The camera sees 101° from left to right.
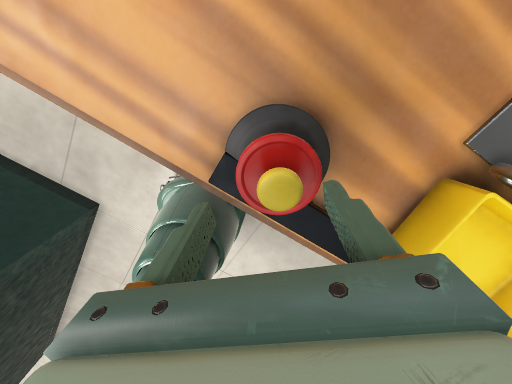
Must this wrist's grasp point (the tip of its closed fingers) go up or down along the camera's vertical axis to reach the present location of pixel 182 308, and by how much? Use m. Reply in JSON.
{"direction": "down", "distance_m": 0.024}

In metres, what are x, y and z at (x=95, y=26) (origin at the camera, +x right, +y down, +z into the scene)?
(-0.142, -0.146, 0.186)

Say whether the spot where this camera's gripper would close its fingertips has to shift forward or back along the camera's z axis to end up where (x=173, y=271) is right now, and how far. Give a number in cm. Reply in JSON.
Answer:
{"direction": "back", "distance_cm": 5.5}

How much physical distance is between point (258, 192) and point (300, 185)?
0.030m

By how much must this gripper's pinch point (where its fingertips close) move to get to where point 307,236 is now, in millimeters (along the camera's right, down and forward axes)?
(55, 45, 101)

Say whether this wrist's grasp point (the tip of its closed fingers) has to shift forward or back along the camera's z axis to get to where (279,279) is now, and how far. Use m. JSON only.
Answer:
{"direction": "back", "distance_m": 0.091}

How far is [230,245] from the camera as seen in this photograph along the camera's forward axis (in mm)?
894

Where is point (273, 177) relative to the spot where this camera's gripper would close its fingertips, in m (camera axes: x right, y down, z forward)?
(0.005, -0.019, -0.005)

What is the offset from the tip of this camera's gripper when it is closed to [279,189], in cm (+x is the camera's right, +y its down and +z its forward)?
(0.9, -1.0, -0.2)

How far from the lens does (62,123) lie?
1.165m

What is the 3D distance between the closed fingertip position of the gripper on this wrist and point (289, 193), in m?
0.018

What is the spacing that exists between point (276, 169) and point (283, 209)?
1.23 inches

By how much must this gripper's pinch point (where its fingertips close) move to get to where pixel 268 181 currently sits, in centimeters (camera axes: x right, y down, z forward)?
(0.1, -1.6, -0.4)

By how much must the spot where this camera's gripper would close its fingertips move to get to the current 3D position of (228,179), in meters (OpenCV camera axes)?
(-0.037, -0.022, 0.075)

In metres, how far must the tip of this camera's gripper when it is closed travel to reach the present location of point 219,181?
0.092

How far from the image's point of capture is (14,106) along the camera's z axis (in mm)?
1140

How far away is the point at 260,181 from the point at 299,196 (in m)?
0.030

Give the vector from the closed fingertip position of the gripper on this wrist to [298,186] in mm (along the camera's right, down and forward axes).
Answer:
(23, -13, -3)

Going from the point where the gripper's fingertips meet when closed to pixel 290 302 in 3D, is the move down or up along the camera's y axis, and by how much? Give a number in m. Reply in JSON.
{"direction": "down", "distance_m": 0.020}

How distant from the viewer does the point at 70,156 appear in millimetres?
1248
